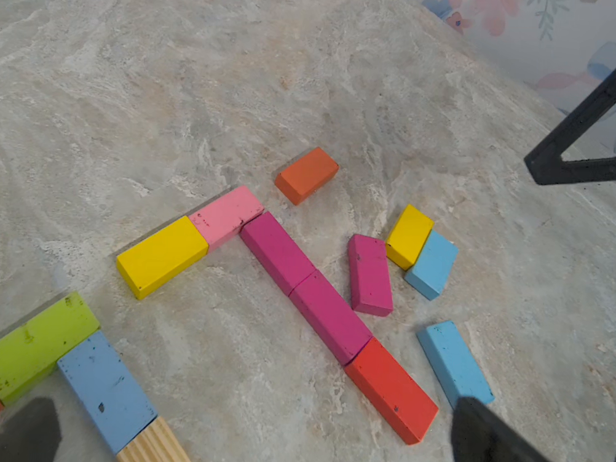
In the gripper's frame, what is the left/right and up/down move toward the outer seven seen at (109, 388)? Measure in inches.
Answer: Left by 3in, down by 5in
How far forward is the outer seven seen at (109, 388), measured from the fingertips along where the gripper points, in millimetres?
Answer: Approx. 101mm
